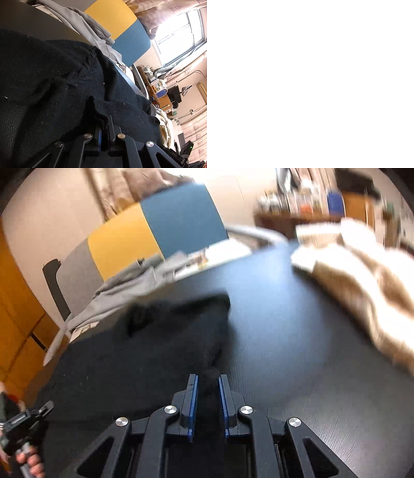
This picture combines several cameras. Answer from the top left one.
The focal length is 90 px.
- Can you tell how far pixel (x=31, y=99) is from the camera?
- About 76 mm.
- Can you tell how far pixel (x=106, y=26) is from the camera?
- About 698 mm.
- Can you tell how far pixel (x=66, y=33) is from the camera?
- About 215 mm.
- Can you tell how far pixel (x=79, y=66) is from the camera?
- About 160 mm.
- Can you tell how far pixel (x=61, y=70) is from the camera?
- About 134 mm.
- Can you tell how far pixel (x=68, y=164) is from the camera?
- About 39 mm.
